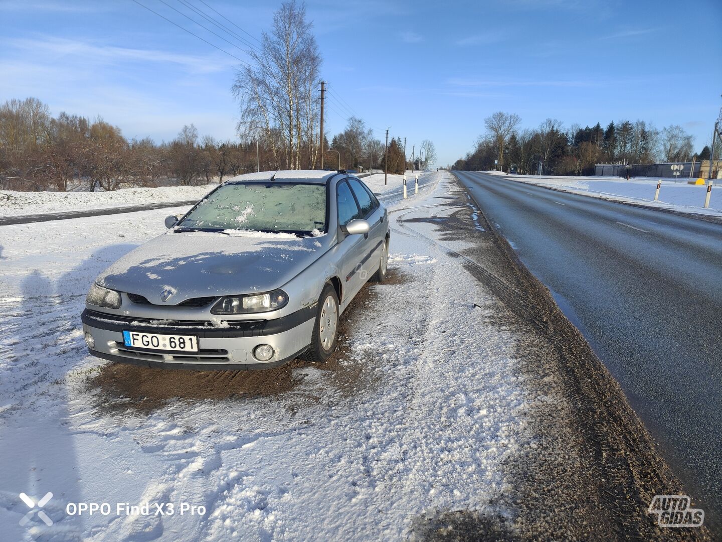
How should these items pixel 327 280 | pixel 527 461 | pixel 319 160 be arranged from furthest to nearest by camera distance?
pixel 319 160 > pixel 327 280 > pixel 527 461

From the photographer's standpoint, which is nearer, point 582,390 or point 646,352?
point 582,390

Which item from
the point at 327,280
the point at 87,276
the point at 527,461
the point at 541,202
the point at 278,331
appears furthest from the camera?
the point at 541,202

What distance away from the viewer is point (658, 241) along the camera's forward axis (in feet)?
30.3

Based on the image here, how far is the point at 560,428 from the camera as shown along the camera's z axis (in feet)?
8.38

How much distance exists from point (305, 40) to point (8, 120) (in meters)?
37.5

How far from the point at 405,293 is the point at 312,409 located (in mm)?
2823

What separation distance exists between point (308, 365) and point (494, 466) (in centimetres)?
172

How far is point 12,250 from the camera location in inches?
322

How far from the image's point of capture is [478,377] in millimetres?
3164

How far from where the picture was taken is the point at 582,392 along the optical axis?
2.97m

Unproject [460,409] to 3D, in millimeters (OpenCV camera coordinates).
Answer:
(654, 916, 2748)

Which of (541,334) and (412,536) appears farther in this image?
(541,334)

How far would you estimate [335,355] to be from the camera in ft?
12.0

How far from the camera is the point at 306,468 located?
223 cm

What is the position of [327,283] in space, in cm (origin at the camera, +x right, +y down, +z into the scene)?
(-28, 11, 348)

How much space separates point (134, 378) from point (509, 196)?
22648mm

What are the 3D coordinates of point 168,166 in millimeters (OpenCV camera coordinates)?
(-20491, -11140, 44312)

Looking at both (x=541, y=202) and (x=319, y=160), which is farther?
(x=319, y=160)

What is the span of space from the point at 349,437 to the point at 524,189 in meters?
30.4

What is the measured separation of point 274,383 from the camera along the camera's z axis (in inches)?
126

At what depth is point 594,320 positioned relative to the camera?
445cm

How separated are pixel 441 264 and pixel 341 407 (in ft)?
14.6
